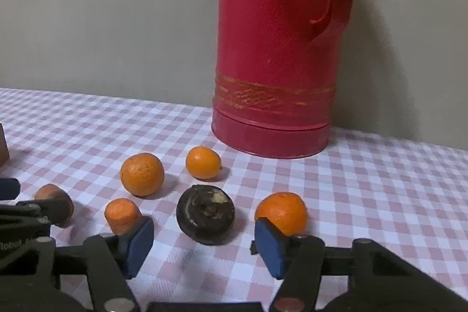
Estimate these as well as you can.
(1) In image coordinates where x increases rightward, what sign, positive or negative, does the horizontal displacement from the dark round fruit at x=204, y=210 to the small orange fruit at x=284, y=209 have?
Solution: Positive
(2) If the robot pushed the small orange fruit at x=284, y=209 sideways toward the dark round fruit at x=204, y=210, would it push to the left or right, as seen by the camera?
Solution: Left
